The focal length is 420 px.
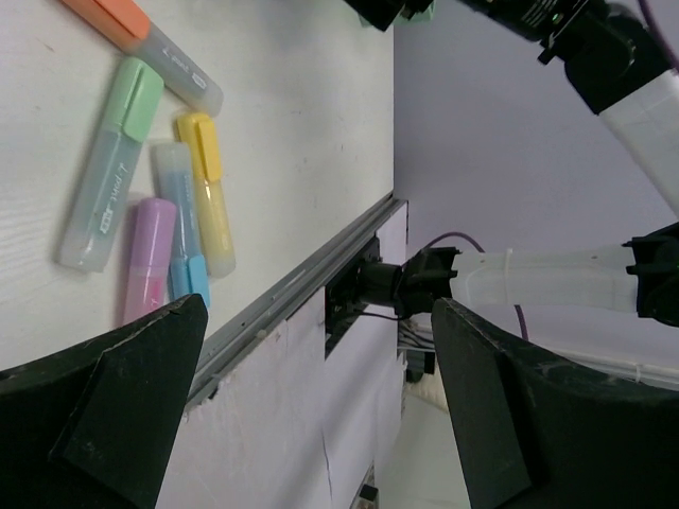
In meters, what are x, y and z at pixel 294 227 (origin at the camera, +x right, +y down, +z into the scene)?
(-0.038, -0.032, 0.432)

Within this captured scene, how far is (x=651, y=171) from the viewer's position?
360 mm

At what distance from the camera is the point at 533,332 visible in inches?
32.84

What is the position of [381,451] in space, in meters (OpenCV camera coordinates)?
(0.112, 0.432, 0.929)

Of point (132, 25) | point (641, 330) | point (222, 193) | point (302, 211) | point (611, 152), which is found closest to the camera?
point (132, 25)

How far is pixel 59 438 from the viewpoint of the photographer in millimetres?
73

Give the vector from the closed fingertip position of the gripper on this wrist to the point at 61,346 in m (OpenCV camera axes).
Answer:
(-0.135, 0.029, 0.065)

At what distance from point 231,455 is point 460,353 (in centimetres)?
32.0

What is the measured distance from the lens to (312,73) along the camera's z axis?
1.405 ft

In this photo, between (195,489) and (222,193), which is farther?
(195,489)

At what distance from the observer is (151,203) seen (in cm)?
24.0

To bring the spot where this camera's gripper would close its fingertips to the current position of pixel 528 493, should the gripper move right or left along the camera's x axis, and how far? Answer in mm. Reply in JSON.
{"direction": "right", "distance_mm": 43}

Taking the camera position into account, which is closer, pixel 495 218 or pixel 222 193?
pixel 222 193

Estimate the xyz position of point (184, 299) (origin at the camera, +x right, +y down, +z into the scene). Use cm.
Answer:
(-5.0, 1.4, 14.0)

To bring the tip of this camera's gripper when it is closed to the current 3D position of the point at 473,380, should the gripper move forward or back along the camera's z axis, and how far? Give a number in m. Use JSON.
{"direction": "back", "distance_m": 0.043}

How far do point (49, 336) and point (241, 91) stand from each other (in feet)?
0.719

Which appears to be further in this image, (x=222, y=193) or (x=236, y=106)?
(x=236, y=106)

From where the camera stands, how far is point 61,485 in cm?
7.5

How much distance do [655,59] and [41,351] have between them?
1.453 ft

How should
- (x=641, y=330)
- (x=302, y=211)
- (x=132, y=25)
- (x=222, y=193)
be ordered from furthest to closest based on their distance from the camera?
(x=641, y=330), (x=302, y=211), (x=222, y=193), (x=132, y=25)

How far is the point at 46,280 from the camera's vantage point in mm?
203

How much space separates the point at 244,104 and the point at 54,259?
189 mm

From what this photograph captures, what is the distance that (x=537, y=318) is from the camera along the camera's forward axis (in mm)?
819

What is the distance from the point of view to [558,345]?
82.2 cm

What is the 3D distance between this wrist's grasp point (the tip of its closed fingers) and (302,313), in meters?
0.322

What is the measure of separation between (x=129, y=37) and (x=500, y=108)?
25.32 inches

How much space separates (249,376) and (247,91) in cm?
24.6
